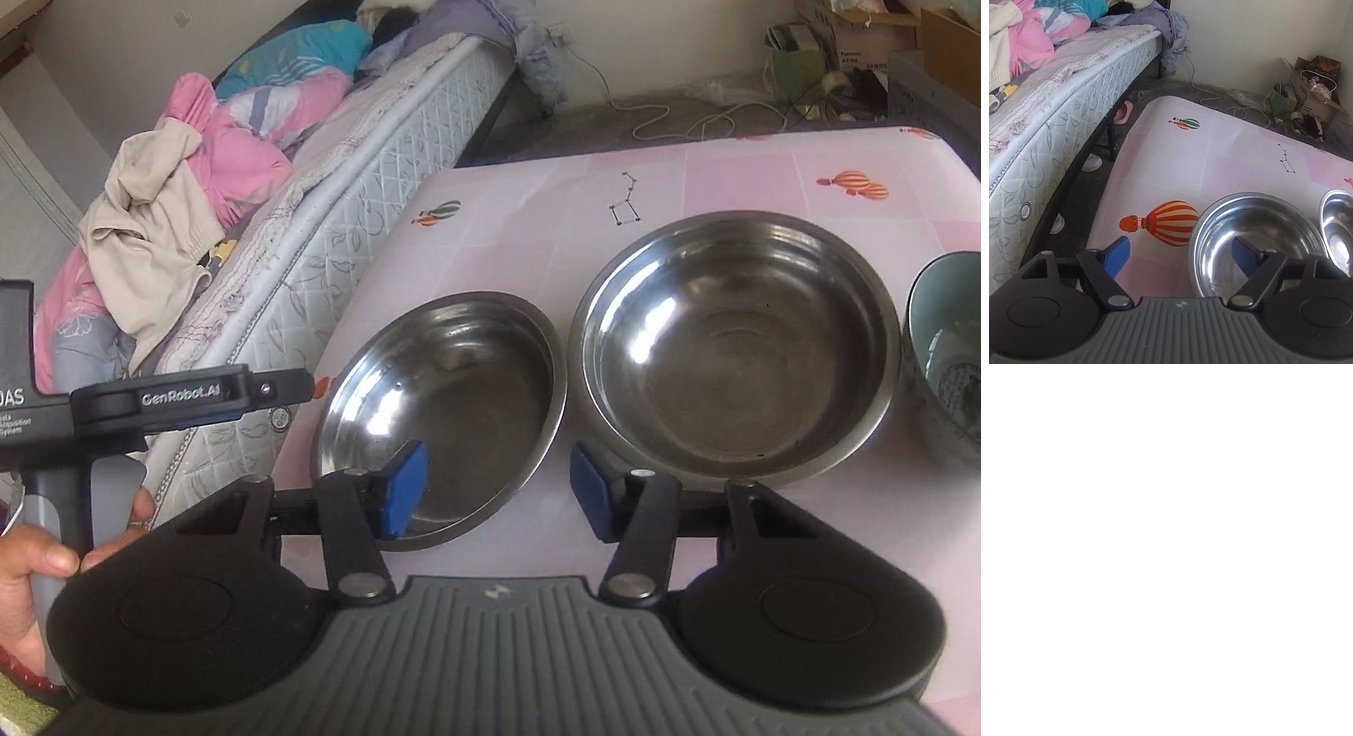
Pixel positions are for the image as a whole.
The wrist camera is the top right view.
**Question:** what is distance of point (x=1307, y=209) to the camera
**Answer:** About 28.1 centimetres.

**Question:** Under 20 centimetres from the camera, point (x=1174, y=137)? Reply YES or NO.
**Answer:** NO.

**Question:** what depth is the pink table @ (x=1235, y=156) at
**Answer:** About 33.7 centimetres.

